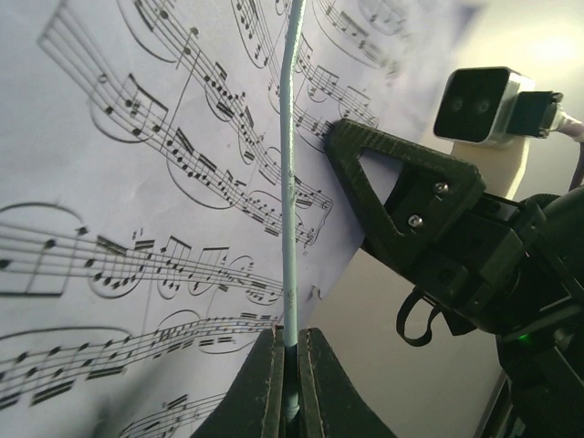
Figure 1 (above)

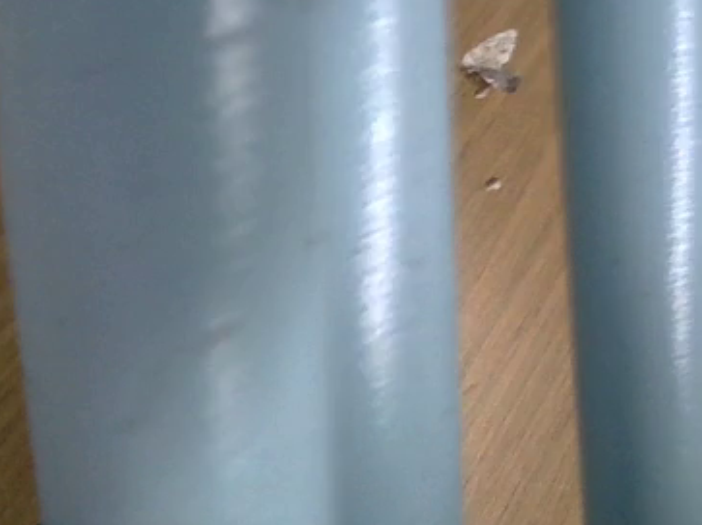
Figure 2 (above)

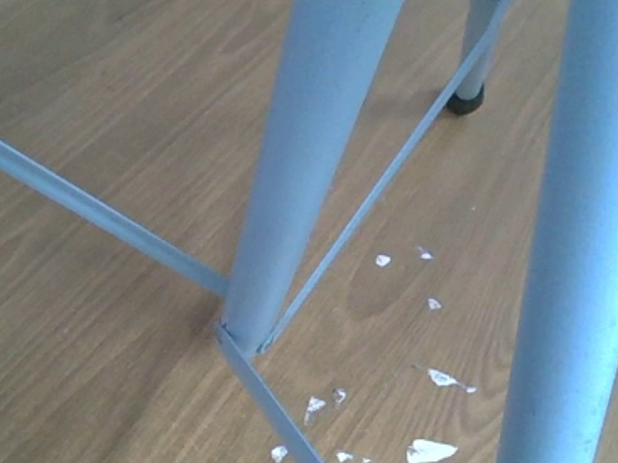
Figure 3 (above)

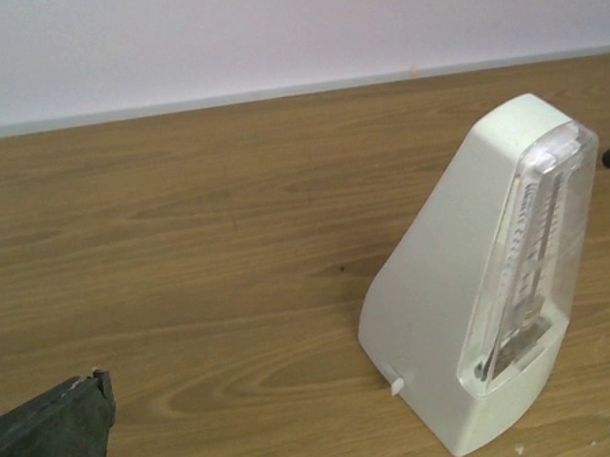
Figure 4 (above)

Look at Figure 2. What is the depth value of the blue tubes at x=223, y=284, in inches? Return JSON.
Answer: {"estimate_in": 2.5}
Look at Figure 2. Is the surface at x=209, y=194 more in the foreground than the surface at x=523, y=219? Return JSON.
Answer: {"estimate": true}
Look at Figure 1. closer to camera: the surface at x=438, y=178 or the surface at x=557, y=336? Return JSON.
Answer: {"estimate": "surface at x=438, y=178"}
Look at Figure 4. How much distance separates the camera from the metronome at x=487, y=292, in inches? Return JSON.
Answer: {"estimate_in": 9.2}
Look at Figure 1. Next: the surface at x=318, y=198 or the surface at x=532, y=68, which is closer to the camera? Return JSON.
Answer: {"estimate": "surface at x=318, y=198"}
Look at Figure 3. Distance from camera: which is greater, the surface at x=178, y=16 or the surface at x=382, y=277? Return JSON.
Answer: {"estimate": "surface at x=178, y=16"}
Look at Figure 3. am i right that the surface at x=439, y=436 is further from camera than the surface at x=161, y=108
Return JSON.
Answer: {"estimate": false}
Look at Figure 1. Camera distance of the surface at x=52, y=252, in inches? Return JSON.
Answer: {"estimate_in": 3.0}
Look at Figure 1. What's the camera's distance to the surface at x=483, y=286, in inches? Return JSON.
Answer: {"estimate_in": 6.6}
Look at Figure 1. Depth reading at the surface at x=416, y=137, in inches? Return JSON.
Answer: {"estimate_in": 7.8}
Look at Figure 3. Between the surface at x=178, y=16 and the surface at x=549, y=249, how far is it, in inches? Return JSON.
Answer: {"estimate_in": 12.2}
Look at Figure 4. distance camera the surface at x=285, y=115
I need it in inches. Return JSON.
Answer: {"estimate_in": 20.3}
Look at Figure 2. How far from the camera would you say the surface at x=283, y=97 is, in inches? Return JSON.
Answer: {"estimate_in": 2.6}
